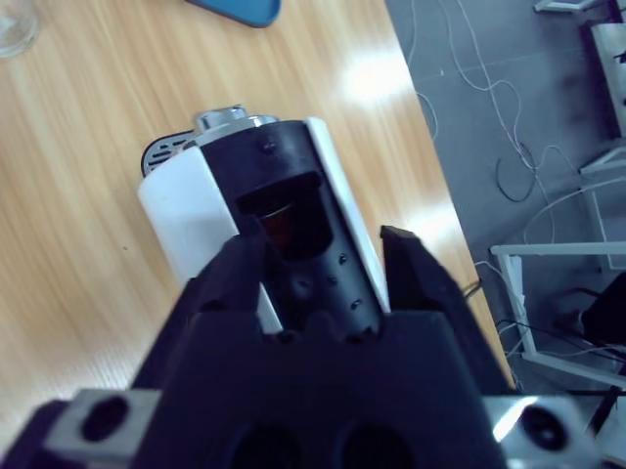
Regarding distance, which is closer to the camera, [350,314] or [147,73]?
[350,314]

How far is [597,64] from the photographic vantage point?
2.362 meters

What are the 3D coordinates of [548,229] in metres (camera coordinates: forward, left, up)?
(2.001, -1.578, 0.130)

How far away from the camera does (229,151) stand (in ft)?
0.372

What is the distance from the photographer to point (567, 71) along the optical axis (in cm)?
224.4

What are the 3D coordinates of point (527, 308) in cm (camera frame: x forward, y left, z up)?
(180.4, -129.2, -37.8)

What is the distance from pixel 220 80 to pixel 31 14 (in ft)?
0.585

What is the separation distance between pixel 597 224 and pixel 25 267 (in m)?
3.154

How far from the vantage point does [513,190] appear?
6.013 feet

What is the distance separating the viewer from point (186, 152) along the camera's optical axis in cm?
11.2

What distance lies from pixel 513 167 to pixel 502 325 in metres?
0.999

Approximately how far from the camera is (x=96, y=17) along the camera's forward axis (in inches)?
10.80

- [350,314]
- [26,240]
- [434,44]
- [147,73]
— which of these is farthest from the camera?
[434,44]

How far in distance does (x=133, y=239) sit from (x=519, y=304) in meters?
2.035

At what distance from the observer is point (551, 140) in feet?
6.800

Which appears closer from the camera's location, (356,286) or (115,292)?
(356,286)

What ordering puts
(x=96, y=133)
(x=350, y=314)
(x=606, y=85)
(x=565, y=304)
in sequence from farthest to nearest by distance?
1. (x=606, y=85)
2. (x=565, y=304)
3. (x=96, y=133)
4. (x=350, y=314)

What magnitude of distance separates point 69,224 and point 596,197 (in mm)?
3110

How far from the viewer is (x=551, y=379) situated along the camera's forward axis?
6.341ft

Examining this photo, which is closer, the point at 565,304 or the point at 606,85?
the point at 565,304

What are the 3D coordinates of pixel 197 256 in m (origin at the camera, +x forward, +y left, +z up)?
(0.123, 0.052, -0.004)

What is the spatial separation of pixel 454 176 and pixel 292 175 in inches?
66.87

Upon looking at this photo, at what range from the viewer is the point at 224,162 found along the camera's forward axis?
0.371ft
